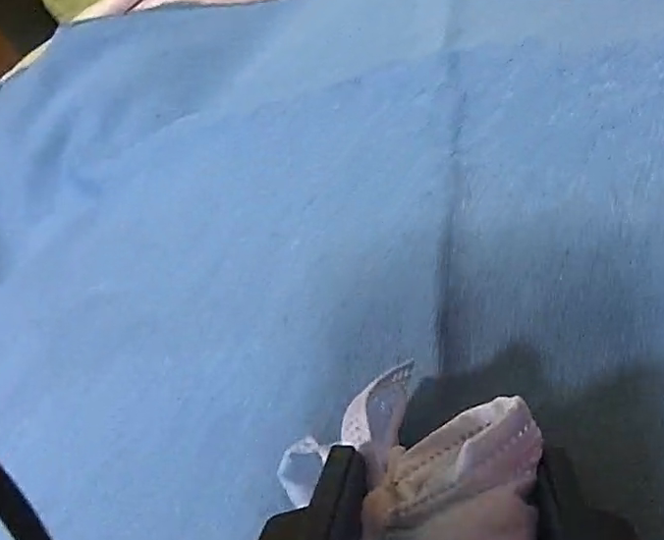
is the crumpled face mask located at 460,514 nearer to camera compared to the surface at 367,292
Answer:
Yes.
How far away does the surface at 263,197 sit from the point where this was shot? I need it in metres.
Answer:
0.263 m.
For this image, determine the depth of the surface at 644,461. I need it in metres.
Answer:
0.112 m.
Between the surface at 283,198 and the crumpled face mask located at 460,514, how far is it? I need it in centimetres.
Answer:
17.6 cm.
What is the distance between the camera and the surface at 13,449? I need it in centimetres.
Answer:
27.8 cm.
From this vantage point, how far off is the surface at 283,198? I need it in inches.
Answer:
10.0 in.
